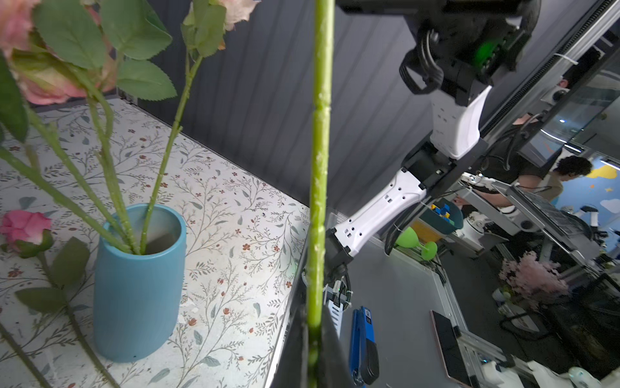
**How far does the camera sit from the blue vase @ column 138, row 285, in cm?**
Roughly 21.8 cm from the viewpoint.

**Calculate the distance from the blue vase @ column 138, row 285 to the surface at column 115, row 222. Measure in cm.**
Looks like 6.3 cm.

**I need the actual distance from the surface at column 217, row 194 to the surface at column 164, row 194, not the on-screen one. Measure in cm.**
It's about 12.1 cm.

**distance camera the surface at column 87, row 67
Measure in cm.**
About 14.3 cm from the camera.

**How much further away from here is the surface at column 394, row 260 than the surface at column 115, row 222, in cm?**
Looks like 54.6 cm.

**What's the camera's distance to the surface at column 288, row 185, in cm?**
It's roughly 79.1 cm from the lens.

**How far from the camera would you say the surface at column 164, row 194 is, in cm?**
Somewhere near 51.8 cm.

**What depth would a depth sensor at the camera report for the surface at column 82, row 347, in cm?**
29.3 cm from the camera.

